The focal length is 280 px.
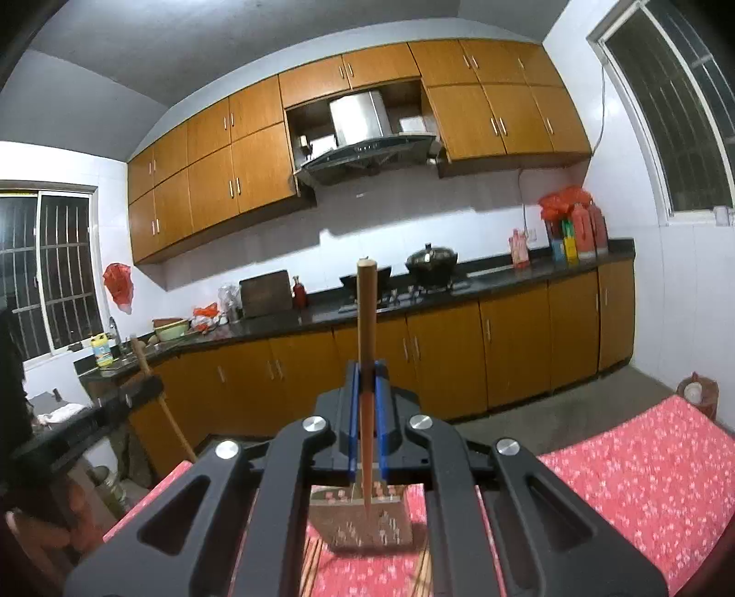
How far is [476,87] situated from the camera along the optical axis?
4.358 feet

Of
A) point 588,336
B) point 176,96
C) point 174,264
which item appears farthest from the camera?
point 174,264

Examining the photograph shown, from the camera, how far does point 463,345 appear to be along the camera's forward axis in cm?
138.6

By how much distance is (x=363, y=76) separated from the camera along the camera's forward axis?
1.398 meters

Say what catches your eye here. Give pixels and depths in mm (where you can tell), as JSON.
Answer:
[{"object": "dark kitchen counter", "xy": [506, 280], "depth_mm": 1407}, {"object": "brown container", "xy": [698, 391]}, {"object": "cloth", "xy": [643, 459]}]

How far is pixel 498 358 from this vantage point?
1380mm

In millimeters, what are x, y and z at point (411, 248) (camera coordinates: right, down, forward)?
(306, -352, 1899)

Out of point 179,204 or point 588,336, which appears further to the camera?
point 179,204

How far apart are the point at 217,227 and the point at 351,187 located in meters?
0.988

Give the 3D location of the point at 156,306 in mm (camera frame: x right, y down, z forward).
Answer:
(-1908, 59, 2045)

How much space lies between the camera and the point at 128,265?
69.28 inches

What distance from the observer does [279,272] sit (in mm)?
1998

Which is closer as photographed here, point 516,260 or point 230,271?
point 516,260

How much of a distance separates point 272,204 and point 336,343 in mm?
932

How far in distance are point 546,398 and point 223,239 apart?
2609 millimetres

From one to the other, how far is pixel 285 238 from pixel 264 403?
1.169 meters

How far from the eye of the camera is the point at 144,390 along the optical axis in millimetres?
149

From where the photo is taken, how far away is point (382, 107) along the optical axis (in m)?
1.481
